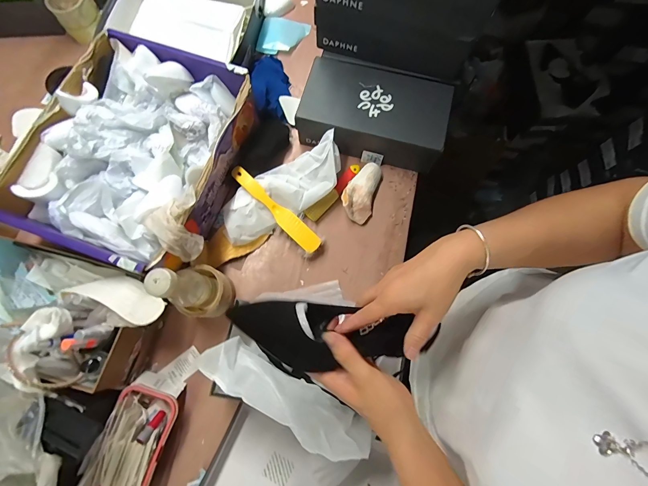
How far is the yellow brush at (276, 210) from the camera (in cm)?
61.9
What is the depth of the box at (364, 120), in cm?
65.5
